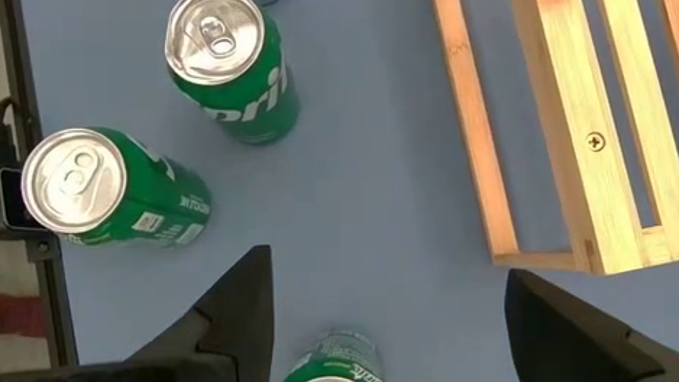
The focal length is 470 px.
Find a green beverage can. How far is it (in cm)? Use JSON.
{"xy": [223, 54], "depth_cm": 23.7}
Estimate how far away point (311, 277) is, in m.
0.348
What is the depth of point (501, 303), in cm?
34.7
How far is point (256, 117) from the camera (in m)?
0.287
